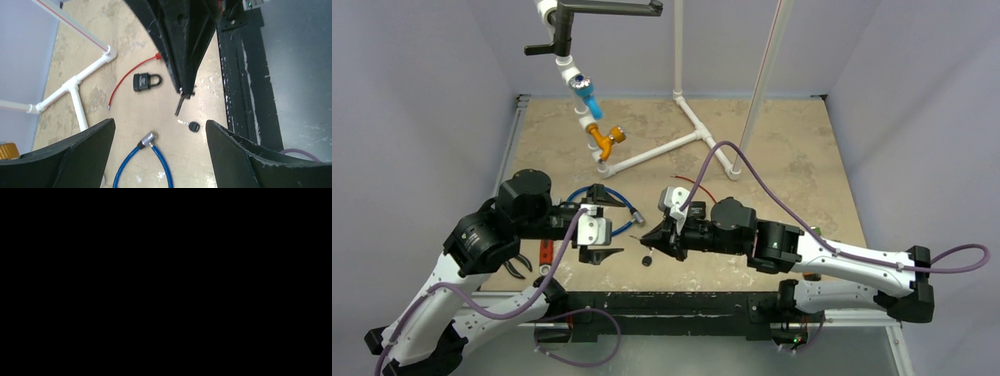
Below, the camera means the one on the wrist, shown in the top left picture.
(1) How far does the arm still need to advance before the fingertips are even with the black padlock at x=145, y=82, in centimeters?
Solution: 29.1
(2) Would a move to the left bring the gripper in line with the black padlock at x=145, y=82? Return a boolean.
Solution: true
